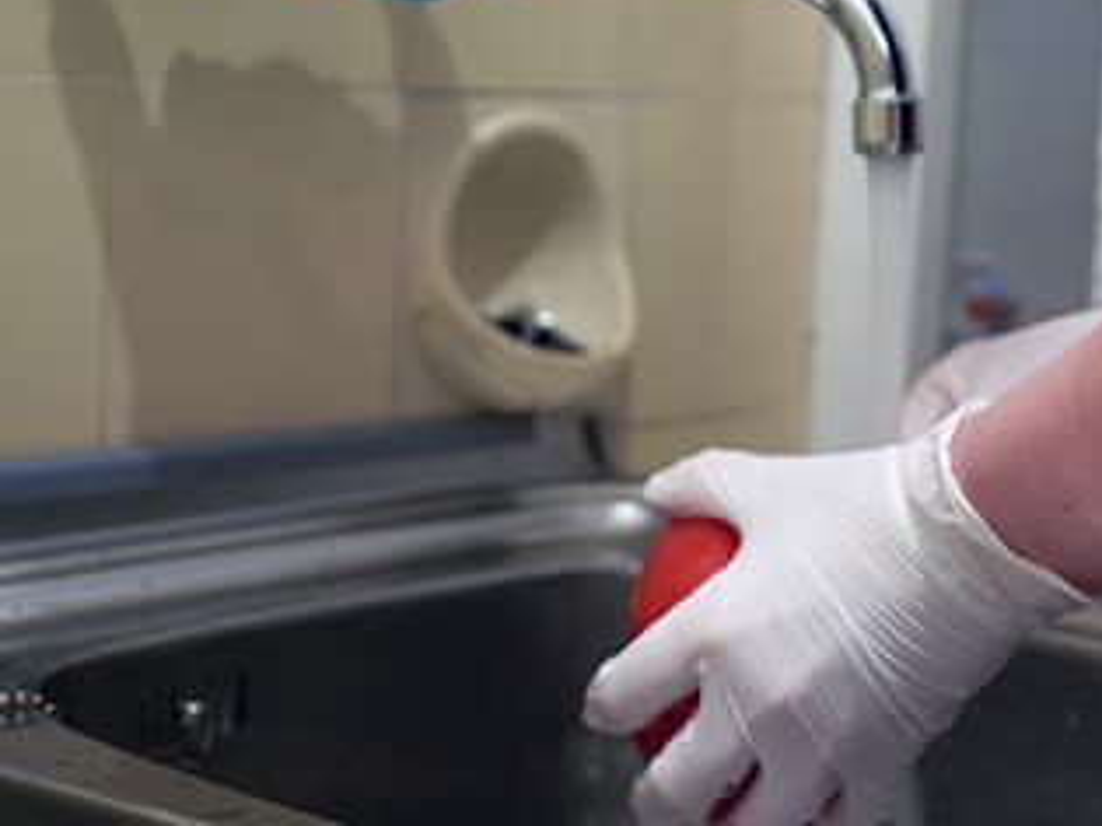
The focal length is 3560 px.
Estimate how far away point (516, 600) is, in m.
1.37
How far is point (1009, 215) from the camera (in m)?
1.74
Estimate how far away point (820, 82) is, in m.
1.66
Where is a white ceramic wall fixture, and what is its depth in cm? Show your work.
Position in the image: (523, 264)
Opposite edges: (516, 113), (533, 407)
Span in the image = sqrt((533 - 516)**2 + (407 - 113)**2) = 294 px
Real span ~ 12.4 cm
Distance from the camera = focal length * real span / span in the image = 3560 * 12.4 / 294 = 150.1 cm
